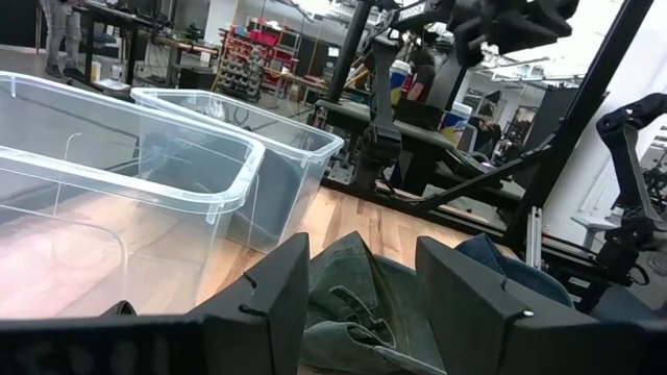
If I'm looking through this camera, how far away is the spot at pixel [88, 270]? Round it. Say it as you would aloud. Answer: Twenty-six centimetres
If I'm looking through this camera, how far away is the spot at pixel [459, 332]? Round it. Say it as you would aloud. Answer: Eight centimetres
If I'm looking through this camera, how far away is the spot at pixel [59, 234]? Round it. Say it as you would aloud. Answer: Twenty-four centimetres
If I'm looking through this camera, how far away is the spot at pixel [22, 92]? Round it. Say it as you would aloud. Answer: Thirty-eight centimetres
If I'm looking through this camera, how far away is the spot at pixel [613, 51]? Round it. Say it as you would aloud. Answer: Sixty-six centimetres
